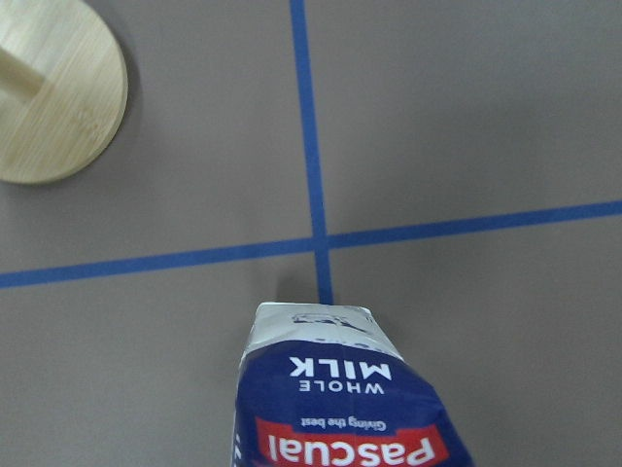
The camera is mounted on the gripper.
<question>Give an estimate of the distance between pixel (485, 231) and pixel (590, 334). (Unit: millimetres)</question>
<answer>109 millimetres</answer>
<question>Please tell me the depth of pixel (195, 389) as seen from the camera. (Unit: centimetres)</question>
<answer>31.6 centimetres</answer>
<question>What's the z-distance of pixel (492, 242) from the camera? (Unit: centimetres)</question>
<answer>32.4 centimetres</answer>
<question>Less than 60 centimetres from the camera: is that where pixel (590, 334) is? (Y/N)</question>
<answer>Y</answer>
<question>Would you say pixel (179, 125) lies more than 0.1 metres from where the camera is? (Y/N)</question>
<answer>Y</answer>
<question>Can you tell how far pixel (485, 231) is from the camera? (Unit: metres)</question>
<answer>0.324 metres</answer>
